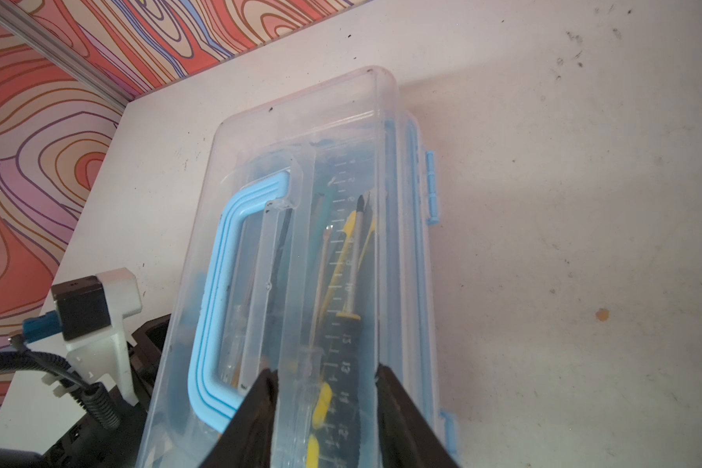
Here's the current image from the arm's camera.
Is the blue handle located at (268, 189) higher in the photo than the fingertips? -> Yes.
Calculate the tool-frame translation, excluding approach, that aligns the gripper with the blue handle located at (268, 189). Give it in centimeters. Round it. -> It's 3 cm to the left and 3 cm up.
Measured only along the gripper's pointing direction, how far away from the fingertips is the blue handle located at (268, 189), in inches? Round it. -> About 4 in, forward only.
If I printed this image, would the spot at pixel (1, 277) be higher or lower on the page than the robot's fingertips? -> The spot at pixel (1, 277) is higher in the image.
